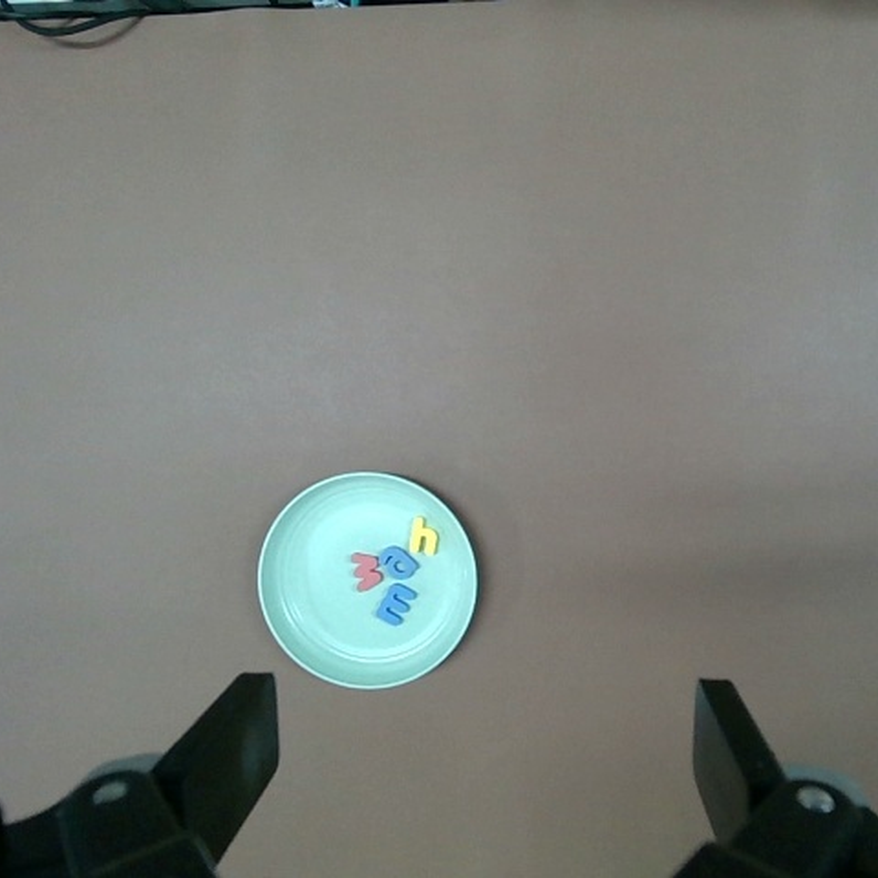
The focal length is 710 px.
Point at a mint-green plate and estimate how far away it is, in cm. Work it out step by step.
Location: (333, 626)
Endpoints: (258, 580), (476, 580)
Size in pixels = 476 - 258 = 218 px
Real size ≈ 19.8 cm
Depth = focal length · real size / size in pixels = 710 · 19.8 / 218 = 64.5 cm
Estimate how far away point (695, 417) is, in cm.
66.5
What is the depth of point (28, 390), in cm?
65.7
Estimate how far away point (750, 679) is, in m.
0.675
